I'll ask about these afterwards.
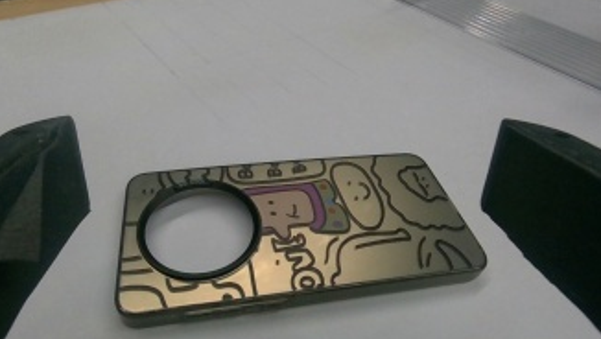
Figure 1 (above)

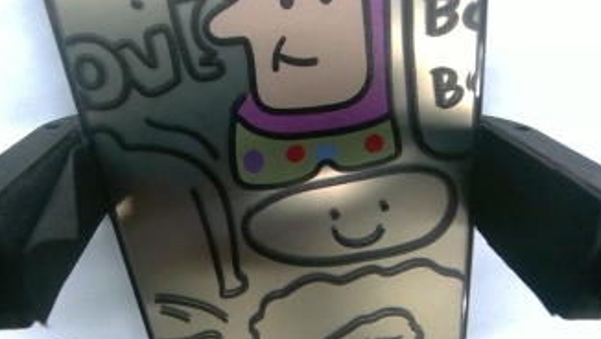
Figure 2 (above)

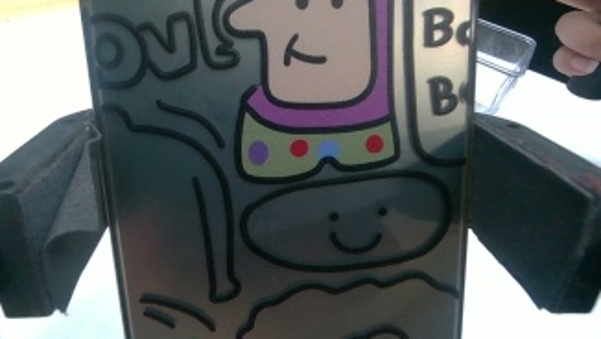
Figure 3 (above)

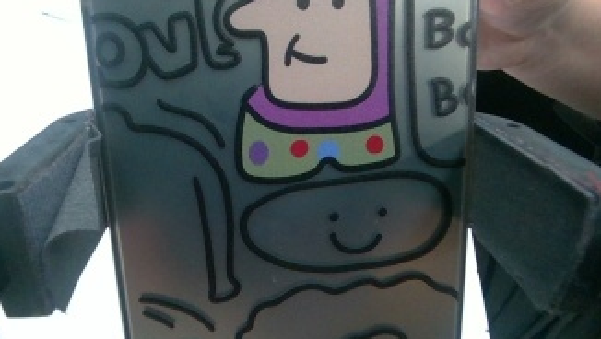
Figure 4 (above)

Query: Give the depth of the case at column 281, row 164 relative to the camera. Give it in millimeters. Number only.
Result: 76
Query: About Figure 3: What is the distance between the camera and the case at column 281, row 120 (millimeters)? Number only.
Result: 74
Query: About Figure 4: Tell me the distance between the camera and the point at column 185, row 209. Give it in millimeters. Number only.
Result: 75
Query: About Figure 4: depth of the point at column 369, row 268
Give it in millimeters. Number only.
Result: 83
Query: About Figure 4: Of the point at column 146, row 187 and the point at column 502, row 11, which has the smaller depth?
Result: point at column 146, row 187
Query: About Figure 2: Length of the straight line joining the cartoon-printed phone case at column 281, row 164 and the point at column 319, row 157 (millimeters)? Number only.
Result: 8
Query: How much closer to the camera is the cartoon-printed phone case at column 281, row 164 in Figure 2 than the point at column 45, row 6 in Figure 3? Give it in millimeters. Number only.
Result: 295
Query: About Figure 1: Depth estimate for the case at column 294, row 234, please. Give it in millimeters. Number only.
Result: 189
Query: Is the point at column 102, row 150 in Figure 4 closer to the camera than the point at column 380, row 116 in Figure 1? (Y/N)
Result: Y
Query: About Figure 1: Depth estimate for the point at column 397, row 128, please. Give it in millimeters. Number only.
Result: 276
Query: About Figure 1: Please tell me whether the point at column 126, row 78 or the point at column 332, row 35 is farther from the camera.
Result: point at column 332, row 35
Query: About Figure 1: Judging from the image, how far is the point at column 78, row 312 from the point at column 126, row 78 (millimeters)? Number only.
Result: 181
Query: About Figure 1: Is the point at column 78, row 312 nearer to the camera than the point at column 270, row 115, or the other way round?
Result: point at column 78, row 312
